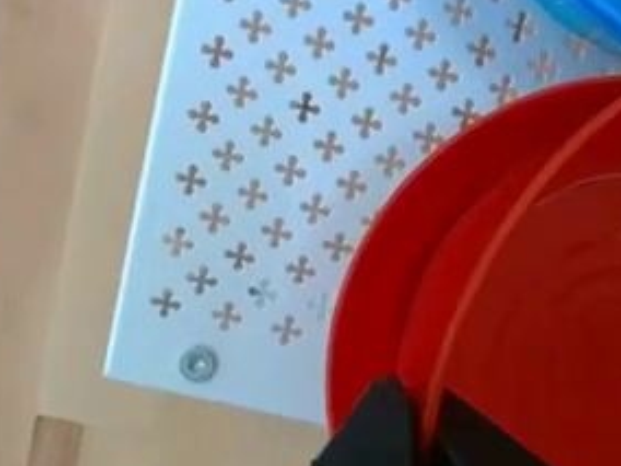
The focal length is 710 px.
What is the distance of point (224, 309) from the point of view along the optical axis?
18.4 centimetres

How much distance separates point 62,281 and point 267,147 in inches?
6.99

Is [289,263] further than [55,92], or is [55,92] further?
[55,92]

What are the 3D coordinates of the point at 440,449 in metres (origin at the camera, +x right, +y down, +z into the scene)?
(0.016, 0.026, 0.082)

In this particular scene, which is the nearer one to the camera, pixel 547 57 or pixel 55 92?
pixel 547 57

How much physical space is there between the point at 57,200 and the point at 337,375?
0.22m

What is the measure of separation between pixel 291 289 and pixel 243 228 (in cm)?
2.0

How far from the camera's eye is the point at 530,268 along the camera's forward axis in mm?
139

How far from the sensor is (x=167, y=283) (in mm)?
184

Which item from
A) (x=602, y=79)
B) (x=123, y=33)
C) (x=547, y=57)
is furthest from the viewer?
(x=123, y=33)

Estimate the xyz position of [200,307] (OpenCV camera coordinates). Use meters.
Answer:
(-0.028, 0.019, 0.184)

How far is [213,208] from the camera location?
7.19 inches

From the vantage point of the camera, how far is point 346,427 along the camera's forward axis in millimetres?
86

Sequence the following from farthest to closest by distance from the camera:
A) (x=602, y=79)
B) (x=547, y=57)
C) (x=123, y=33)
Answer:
(x=123, y=33) > (x=547, y=57) > (x=602, y=79)

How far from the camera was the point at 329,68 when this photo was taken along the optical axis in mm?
180

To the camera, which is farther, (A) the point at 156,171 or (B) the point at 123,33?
(B) the point at 123,33

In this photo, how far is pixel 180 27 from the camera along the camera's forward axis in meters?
0.18

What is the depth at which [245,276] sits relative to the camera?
18.4 cm

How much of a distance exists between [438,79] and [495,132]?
4.5 cm

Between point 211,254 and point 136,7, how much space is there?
0.17 m

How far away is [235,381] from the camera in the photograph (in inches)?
7.31

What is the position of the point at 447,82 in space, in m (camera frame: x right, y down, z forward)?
(0.035, -0.038, 0.179)
